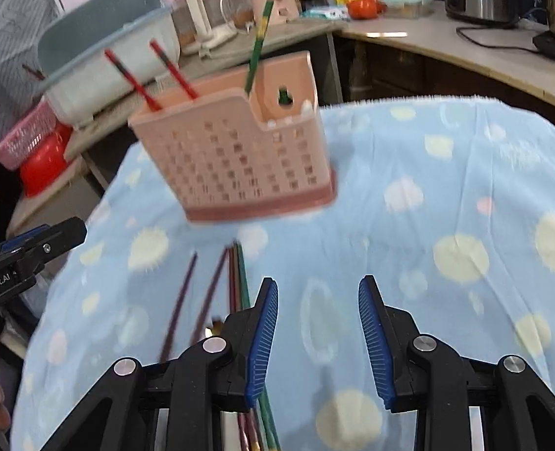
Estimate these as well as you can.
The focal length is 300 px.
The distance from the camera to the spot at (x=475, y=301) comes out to 0.194 m.
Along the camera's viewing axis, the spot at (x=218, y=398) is 0.066 m out.
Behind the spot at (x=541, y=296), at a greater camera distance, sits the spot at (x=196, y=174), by 0.134 m.
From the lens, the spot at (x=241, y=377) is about 0.071 m away.
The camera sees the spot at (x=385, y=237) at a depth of 0.264 m.
